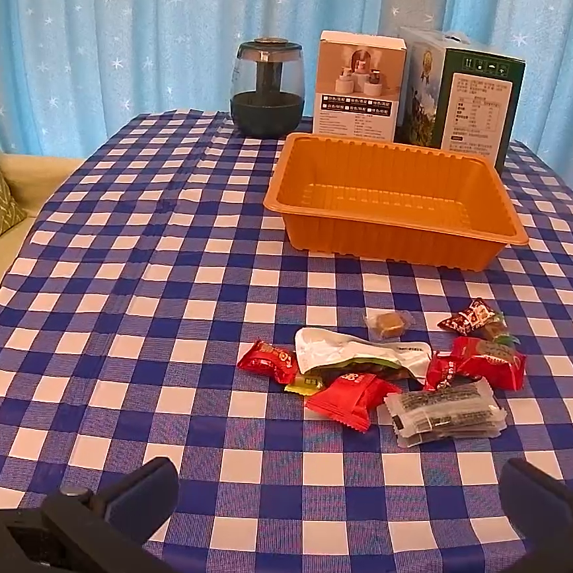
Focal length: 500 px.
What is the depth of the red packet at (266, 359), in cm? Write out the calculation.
Actual size ~ 4.4 cm
Opposite edges: (246, 352), (297, 371)
Size in pixels = sqrt((297 - 246)**2 + (371 - 352)**2) = 54 px
Distance from the camera = focal length * actual size / size in pixels = 500 * 4.4 / 54 = 40.7 cm
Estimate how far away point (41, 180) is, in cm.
111.8
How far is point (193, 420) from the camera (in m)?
0.355
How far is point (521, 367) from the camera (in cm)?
40.3
